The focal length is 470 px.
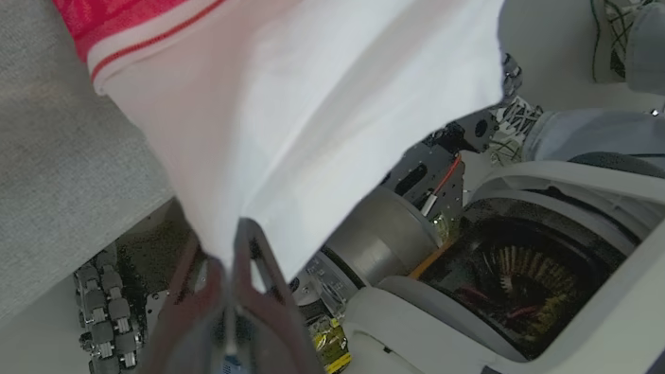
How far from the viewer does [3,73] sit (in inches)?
6.31

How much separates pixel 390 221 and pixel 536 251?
0.16 metres

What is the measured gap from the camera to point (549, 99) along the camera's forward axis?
118.8 centimetres

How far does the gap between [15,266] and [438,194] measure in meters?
0.63

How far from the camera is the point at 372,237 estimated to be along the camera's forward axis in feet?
1.73

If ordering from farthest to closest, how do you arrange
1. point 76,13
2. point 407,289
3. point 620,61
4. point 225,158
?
1. point 620,61
2. point 407,289
3. point 76,13
4. point 225,158

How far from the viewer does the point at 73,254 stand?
0.21 metres

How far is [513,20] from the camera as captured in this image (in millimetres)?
999

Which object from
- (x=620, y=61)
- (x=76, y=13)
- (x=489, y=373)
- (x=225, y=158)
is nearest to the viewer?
(x=225, y=158)

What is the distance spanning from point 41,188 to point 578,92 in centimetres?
131.1

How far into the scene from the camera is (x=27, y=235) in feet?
0.63

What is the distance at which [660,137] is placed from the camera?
86.7 centimetres

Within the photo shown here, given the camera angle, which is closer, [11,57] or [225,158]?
[225,158]

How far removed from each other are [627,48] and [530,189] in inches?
35.32

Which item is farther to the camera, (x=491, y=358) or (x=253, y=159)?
(x=491, y=358)

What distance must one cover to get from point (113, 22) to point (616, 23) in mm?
1242

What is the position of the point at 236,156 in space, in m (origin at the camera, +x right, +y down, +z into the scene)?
(-0.021, -0.007, 0.103)

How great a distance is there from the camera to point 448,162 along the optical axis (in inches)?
29.36

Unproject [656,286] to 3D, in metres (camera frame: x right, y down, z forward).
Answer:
(0.156, 0.048, 0.260)

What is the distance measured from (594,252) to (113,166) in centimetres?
32.3

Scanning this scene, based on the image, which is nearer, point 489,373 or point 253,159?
point 253,159

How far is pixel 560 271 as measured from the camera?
384mm

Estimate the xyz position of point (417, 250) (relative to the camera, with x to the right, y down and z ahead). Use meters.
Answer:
(0.088, 0.067, 0.528)
